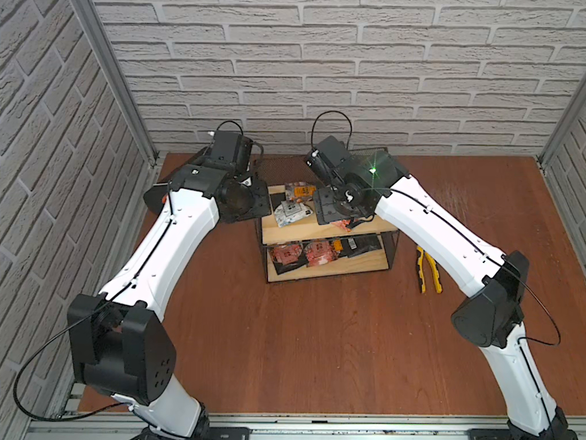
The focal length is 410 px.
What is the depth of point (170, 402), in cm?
56.9
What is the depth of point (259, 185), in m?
0.77
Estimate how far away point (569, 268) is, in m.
1.01
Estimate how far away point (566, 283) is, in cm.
97.9
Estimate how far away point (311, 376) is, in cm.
84.1
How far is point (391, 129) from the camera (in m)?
1.19
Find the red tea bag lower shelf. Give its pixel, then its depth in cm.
(284, 254), 99.3 cm
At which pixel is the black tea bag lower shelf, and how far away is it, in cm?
(353, 245), 100.9 cm
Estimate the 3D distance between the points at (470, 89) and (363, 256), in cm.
52.2
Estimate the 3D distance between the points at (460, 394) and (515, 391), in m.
0.23
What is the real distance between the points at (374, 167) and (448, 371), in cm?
50.6
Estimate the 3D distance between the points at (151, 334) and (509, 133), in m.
1.10
